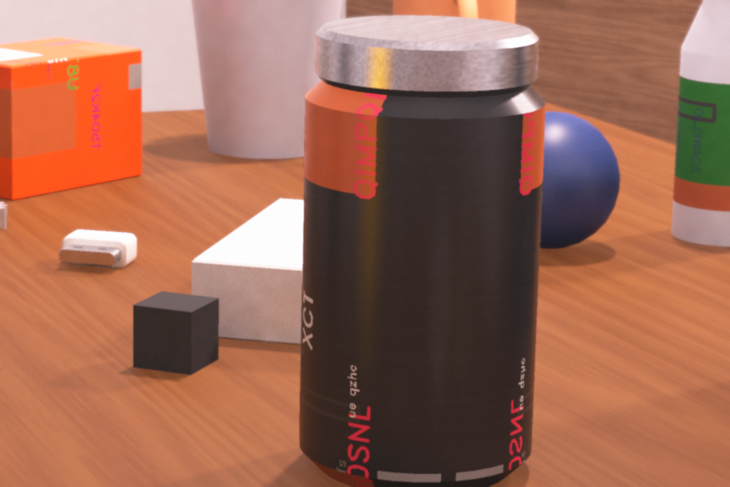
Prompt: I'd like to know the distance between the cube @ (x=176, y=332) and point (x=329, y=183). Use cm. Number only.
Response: 14.4

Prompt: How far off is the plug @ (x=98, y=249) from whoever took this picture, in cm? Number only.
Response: 89.8

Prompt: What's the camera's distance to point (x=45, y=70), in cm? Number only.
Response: 102.9

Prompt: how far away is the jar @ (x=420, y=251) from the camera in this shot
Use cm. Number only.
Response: 62.2

